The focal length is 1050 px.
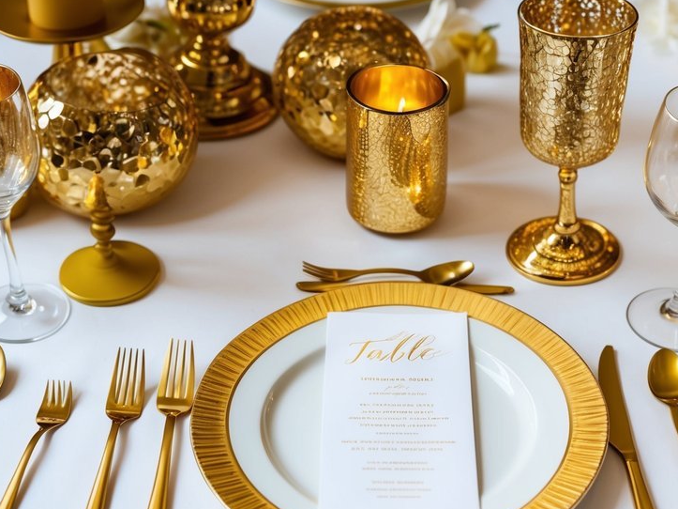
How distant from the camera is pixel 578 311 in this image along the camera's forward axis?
3.04ft

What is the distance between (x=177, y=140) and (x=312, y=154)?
191 millimetres

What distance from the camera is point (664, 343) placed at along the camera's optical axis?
34.8 inches

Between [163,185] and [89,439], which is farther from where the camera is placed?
[163,185]

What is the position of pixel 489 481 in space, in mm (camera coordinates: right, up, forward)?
(109, -164, 753)

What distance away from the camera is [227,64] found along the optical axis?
1216 mm

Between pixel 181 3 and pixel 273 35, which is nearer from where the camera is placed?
pixel 181 3

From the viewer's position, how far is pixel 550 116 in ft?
2.96

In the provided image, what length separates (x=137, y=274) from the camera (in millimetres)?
978

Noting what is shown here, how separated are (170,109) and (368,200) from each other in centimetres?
21

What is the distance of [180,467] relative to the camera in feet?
2.59

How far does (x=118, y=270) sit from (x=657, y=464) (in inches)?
20.0

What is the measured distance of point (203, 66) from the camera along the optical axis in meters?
1.21

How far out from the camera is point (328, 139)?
1.10 meters

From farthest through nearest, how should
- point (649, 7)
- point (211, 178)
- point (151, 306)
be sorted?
1. point (649, 7)
2. point (211, 178)
3. point (151, 306)

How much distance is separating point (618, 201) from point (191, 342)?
469 millimetres

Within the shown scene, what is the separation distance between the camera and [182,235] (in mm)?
1046

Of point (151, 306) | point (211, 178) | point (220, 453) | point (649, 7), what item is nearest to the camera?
point (220, 453)

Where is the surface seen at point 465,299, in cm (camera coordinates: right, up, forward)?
(11, -4, 91)

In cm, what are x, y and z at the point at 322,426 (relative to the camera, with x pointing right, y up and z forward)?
(-1, -13, 80)

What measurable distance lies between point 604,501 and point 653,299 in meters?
0.26

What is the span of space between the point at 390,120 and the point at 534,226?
19cm
